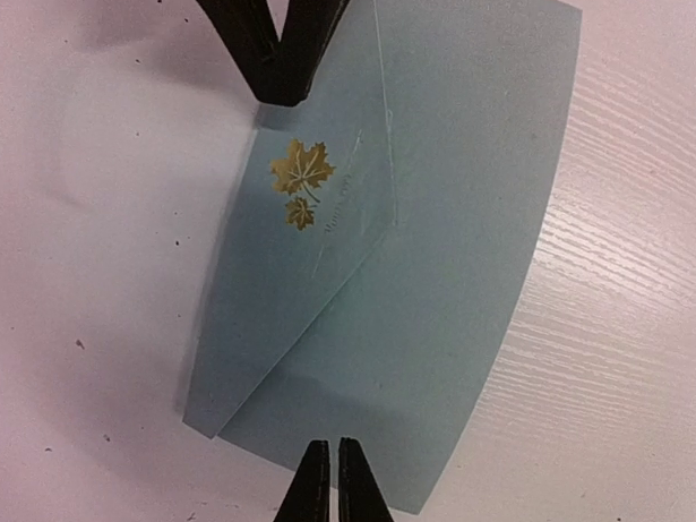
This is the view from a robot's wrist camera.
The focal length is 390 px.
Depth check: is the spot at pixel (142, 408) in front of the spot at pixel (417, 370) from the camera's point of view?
no

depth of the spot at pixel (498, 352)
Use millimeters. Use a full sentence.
The estimated depth of the spot at pixel (498, 352) from the camera is 131 mm.

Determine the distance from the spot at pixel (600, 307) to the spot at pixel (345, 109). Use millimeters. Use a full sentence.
distance from the spot at pixel (600, 307) to the spot at pixel (345, 109) is roughly 122 mm

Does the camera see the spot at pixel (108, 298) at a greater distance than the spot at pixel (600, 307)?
yes

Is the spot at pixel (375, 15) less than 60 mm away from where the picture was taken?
no

